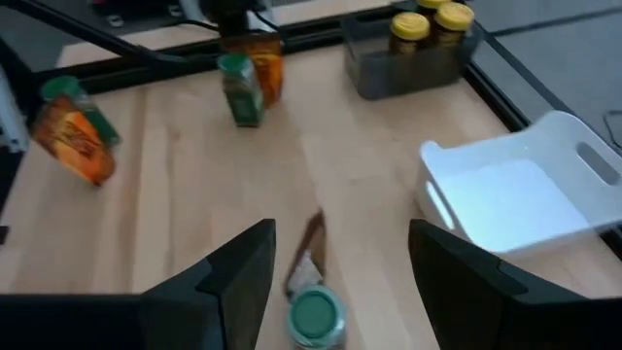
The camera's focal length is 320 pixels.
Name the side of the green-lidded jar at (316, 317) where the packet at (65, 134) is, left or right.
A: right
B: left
B
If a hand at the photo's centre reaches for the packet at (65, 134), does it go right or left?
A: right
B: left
B
